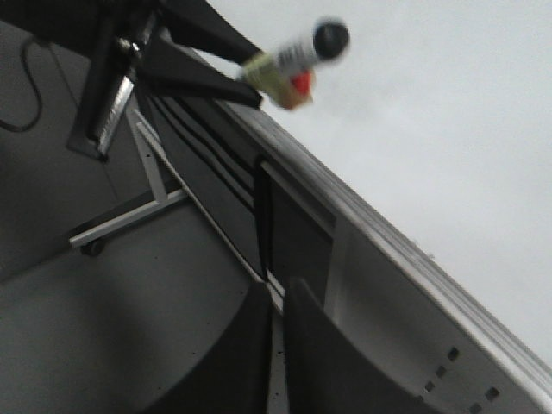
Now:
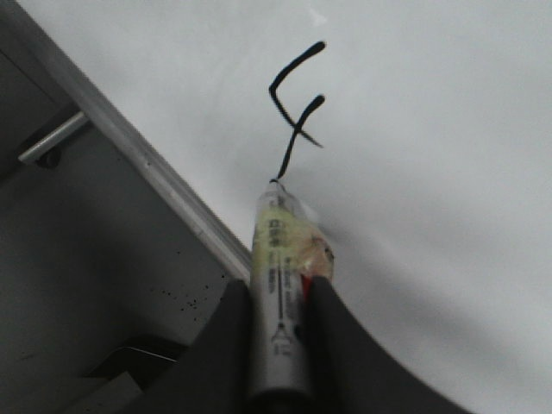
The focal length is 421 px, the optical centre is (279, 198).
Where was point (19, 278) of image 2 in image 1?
[34, 355]
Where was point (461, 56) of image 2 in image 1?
[493, 46]
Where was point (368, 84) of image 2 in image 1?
[440, 67]
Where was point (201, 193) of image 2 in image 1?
[314, 150]
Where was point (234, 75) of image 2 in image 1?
[352, 74]
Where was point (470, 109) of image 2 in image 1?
[499, 71]
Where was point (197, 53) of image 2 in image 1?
[328, 65]
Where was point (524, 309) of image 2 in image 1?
[539, 179]
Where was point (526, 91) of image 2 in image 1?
[529, 59]
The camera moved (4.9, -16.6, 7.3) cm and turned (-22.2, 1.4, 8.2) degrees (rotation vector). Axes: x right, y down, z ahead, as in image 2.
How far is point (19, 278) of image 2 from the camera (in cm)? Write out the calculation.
Same point in image 1: (34, 355)
Lens distortion: small
Without the rotation = (34, 355) rotated by (22.2, -1.4, -8.2) degrees = (52, 218)
Parallax in y = 218 - 278 = -60 px
Pixels from centre = 218 - 198 = 20 px
Depth = (focal length * move down - pixels from centre * move ahead) / parallax = (421 * (-16.6) - 20 * 7.3) / (-60) = (-6988.6 - 146) / (-60) = -7134.6 / (-60) = 118.9 cm
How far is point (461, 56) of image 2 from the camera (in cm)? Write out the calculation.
Same point in image 1: (493, 46)
Lens distortion: small
Without the rotation = (493, 46) rotated by (22.2, -1.4, -8.2) degrees = (495, -218)
Parallax in y = -218 - 56 = -274 px
Pixels from centre = -218 - 198 = -416 px
Depth = (focal length * move down - pixels from centre * move ahead) / parallax = (421 * (-16.6) - (-416) * 7.3) / (-274) = (-6988.6 - (-3036.8)) / (-274) = -3951.8 / (-274) = 14.4 cm
